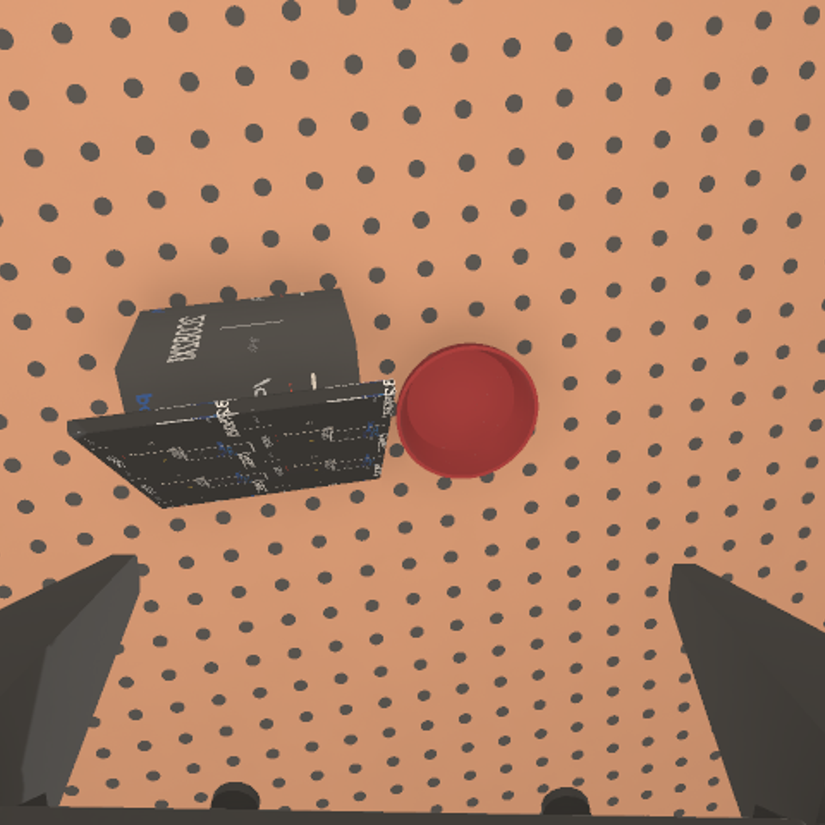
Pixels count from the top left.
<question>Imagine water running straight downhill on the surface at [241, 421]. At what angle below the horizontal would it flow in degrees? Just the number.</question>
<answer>51</answer>
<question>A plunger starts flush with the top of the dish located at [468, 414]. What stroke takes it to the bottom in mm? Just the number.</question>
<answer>19</answer>
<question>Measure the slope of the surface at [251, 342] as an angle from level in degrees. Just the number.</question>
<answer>90</answer>
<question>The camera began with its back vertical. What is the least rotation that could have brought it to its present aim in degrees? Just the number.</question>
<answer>65</answer>
